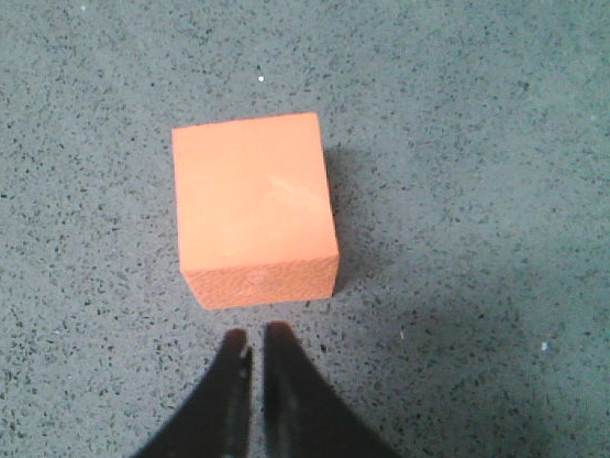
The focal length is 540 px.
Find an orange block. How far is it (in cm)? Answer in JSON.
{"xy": [256, 237], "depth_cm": 20.0}
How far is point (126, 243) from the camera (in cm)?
26.7
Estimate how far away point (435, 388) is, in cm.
23.1
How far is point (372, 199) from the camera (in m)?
0.269
